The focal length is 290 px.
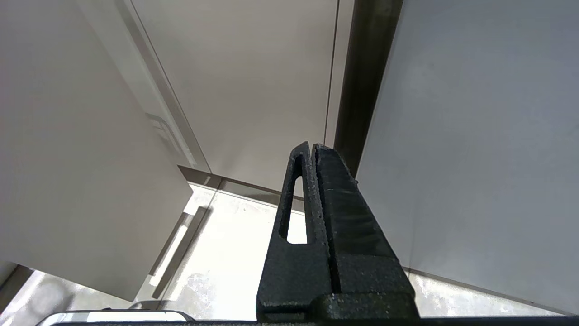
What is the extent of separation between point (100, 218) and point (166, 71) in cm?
28.5

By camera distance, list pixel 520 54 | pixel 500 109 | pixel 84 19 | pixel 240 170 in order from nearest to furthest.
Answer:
pixel 520 54, pixel 500 109, pixel 84 19, pixel 240 170

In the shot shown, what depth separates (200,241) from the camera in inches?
32.38

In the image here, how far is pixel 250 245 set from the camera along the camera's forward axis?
2.654ft

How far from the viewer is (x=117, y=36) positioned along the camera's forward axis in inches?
19.47

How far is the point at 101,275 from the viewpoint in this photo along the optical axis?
21.17 inches

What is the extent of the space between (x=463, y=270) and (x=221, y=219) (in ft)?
2.034

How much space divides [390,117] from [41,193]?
46.7cm

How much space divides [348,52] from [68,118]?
1.314 ft

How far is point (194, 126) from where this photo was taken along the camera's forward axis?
0.650 m

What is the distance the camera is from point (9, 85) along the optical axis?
324 millimetres

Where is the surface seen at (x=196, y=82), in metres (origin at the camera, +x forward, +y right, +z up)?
(0.527, -0.171, 0.152)

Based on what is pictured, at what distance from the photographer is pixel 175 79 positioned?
0.540 meters

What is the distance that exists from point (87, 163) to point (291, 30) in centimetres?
37.1

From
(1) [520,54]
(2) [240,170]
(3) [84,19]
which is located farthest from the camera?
(2) [240,170]

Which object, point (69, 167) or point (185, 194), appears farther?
point (185, 194)

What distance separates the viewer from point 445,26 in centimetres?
24.0

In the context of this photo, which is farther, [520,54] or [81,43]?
[81,43]

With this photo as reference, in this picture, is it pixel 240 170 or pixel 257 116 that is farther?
pixel 240 170

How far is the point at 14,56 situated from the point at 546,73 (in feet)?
1.764

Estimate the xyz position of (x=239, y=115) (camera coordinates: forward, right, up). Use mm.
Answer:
(567, -97, 97)

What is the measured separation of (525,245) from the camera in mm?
448

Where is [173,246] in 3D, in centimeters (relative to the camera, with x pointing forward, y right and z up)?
(82.7, -33.3, -23.2)
